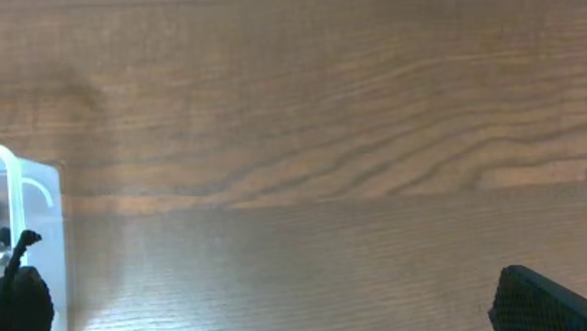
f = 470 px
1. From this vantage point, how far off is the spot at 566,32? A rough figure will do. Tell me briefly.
Looks like 44 cm.
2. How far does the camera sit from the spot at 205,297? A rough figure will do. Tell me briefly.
41 cm from the camera.
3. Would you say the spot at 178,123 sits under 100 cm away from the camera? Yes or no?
Yes
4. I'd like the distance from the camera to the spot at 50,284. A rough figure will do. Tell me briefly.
40 cm, roughly.
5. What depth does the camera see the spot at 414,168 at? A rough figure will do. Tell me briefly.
Around 43 cm.
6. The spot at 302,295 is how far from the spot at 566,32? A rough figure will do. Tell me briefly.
Estimated: 35 cm.
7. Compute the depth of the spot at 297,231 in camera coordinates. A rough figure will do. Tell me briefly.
Depth: 42 cm.
